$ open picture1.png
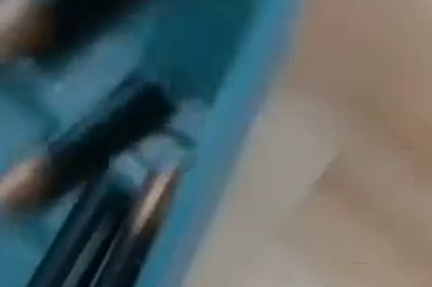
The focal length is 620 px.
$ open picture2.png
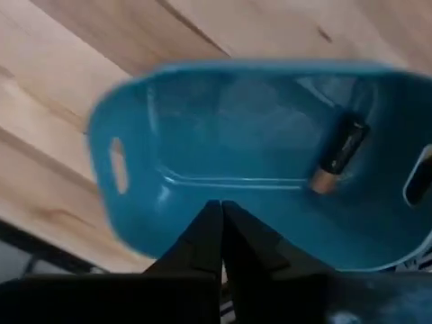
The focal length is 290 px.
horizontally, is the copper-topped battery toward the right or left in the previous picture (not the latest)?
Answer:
left
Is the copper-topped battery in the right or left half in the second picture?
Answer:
right
